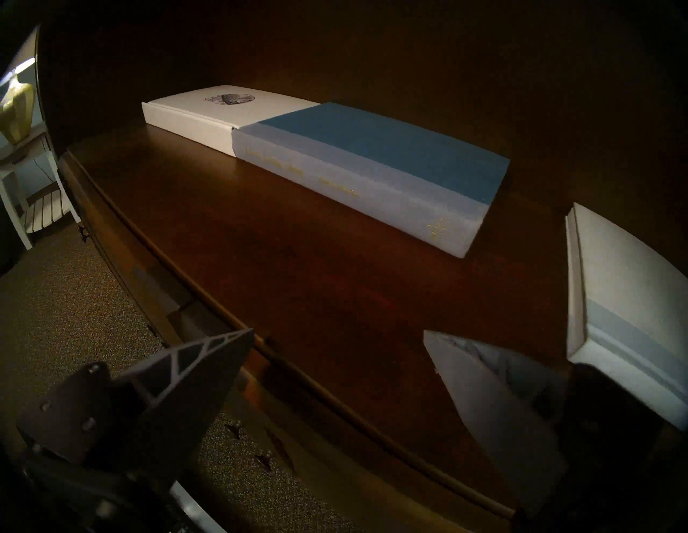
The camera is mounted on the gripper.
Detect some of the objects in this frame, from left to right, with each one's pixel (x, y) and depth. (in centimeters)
- white book: [208, 116], 26.2 cm
- blue and white book: [438, 189], 17.6 cm

